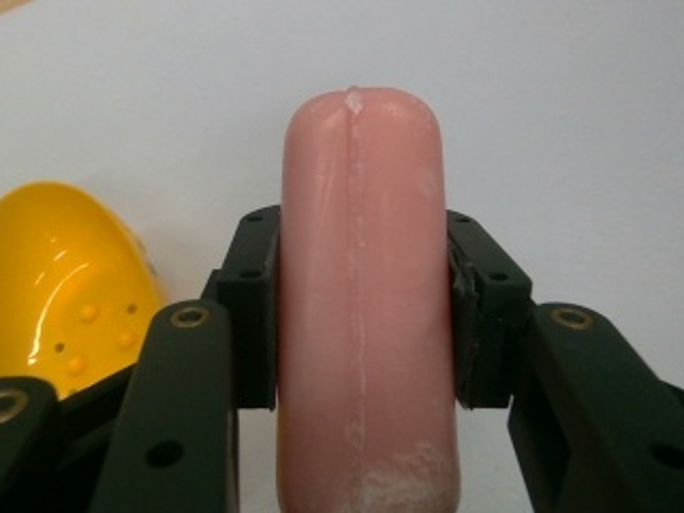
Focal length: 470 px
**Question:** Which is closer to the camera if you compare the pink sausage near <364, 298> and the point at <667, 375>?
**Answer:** the pink sausage near <364, 298>

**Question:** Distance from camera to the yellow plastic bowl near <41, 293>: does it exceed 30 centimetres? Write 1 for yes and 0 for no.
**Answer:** 0

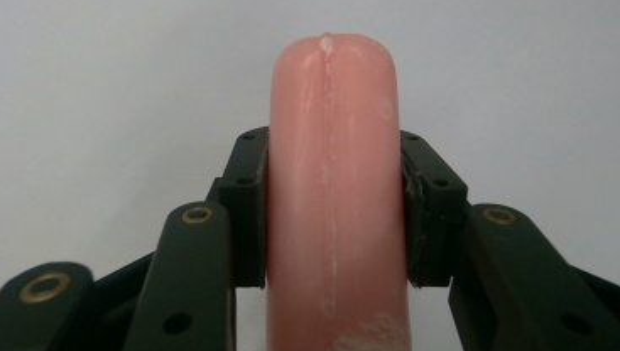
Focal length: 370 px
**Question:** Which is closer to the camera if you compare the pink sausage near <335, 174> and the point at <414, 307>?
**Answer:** the pink sausage near <335, 174>

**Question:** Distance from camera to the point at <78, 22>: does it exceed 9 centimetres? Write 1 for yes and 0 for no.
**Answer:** 1

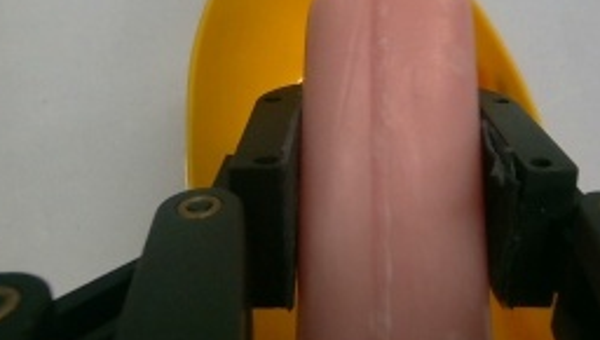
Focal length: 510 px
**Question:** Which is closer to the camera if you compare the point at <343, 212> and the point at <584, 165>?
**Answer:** the point at <343, 212>

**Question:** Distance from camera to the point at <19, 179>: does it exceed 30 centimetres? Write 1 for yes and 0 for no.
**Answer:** 0

